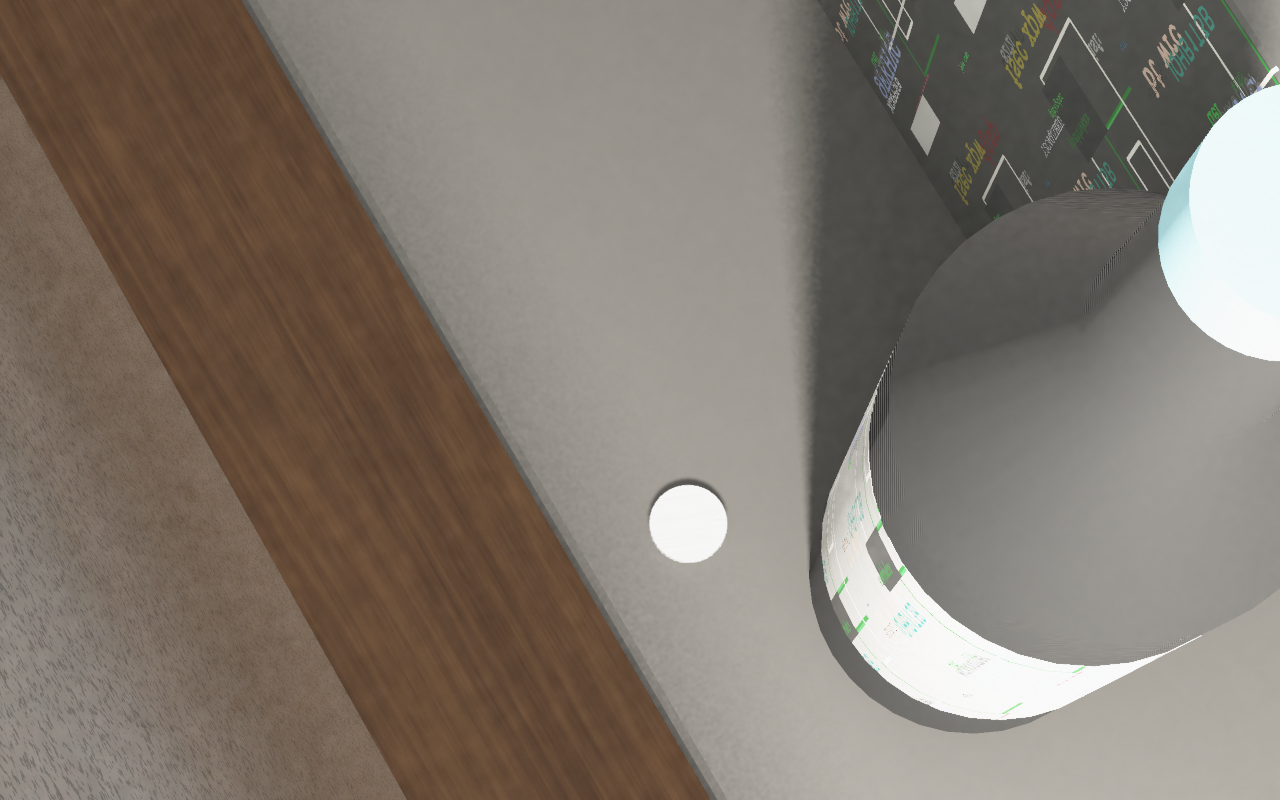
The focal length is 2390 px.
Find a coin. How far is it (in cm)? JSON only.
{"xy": [688, 523], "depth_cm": 57.3}
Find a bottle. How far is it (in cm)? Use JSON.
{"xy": [1068, 447], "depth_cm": 35.0}
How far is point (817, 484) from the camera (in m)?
0.577
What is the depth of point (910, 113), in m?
0.578
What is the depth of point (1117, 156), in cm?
46.2
